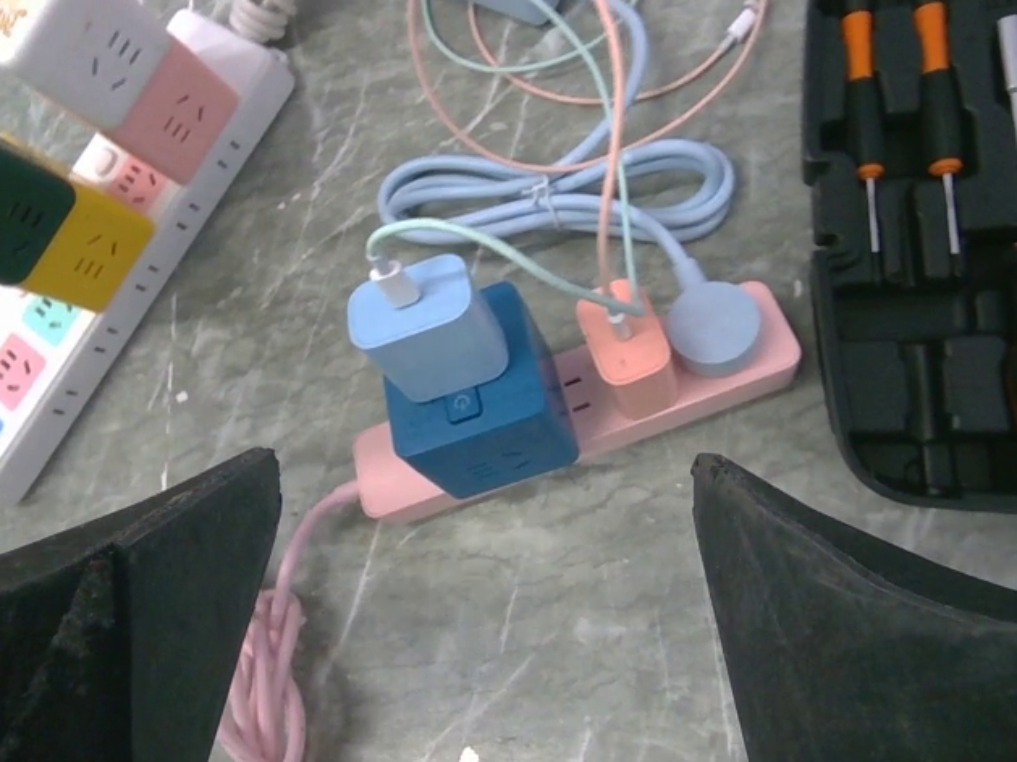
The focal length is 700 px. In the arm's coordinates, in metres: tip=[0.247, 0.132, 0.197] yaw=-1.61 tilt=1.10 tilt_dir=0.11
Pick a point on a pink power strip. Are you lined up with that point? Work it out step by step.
Pink power strip: pixel (775, 351)
Spot straight below the gripper: (610, 498)
Error right in the picture ≈ 0.074 m
Error up in the picture ≈ 0.057 m
Picture right, in the arm's axes = (cos(yaw), sin(yaw)) = (cos(-1.61), sin(-1.61)) = (-0.039, -0.999)
Picture up, in the arm's axes = (-sin(yaw), cos(yaw)) = (0.999, -0.039)
Move = error right * picture right + error up * picture up = 0.074 * (-0.039, -0.999) + 0.057 * (0.999, -0.039) = (0.054, -0.076) m
New position = tip + move = (0.247, 0.132) + (0.054, -0.076) = (0.301, 0.056) m
Length of the move = sqrt(0.054^2 + (-0.076)^2) = 0.093 m
Lined up (within 0.02 m)? 0.093 >= 0.02, so no
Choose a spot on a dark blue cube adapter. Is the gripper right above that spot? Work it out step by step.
Dark blue cube adapter: pixel (482, 405)
Spot straight below the gripper: (610, 498)
Error right in the picture ≈ -0.032 m
Error up in the picture ≈ 0.030 m
Picture right, in the arm's axes = (cos(yaw), sin(yaw)) = (cos(-1.61), sin(-1.61)) = (-0.039, -0.999)
Picture up, in the arm's axes = (-sin(yaw), cos(yaw)) = (0.999, -0.039)
Move = error right * picture right + error up * picture up = -0.032 * (-0.039, -0.999) + 0.030 * (0.999, -0.039) = (0.031, 0.031) m
New position = tip + move = (0.247, 0.132) + (0.031, 0.031) = (0.278, 0.163) m
Length of the move = sqrt(0.031^2 + 0.031^2) = 0.044 m
Lined up (within 0.02 m)? 0.044 >= 0.02, so no
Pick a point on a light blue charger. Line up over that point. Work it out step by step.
Light blue charger: pixel (417, 324)
Spot straight below the gripper: (610, 498)
Error right in the picture ≈ -0.041 m
Error up in the picture ≈ 0.049 m
Picture right, in the arm's axes = (cos(yaw), sin(yaw)) = (cos(-1.61), sin(-1.61)) = (-0.039, -0.999)
Picture up, in the arm's axes = (-sin(yaw), cos(yaw)) = (0.999, -0.039)
Move = error right * picture right + error up * picture up = -0.041 * (-0.039, -0.999) + 0.049 * (0.999, -0.039) = (0.051, 0.039) m
New position = tip + move = (0.247, 0.132) + (0.051, 0.039) = (0.298, 0.171) m
Length of the move = sqrt(0.051^2 + 0.039^2) = 0.064 m
Lined up before the move (within 0.02 m)? 0.064 >= 0.02, so no
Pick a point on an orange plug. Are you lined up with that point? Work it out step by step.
Orange plug: pixel (628, 356)
Spot straight below the gripper: (610, 498)
Error right in the picture ≈ 0.018 m
Error up in the picture ≈ 0.049 m
Picture right, in the arm's axes = (cos(yaw), sin(yaw)) = (cos(-1.61), sin(-1.61)) = (-0.039, -0.999)
Picture up, in the arm's axes = (-sin(yaw), cos(yaw)) = (0.999, -0.039)
Move = error right * picture right + error up * picture up = 0.018 * (-0.039, -0.999) + 0.049 * (0.999, -0.039) = (0.048, -0.020) m
New position = tip + move = (0.247, 0.132) + (0.048, -0.020) = (0.295, 0.112) m
Length of the move = sqrt(0.048^2 + (-0.020)^2) = 0.052 m
Lined up (within 0.02 m)? 0.052 >= 0.02, so no
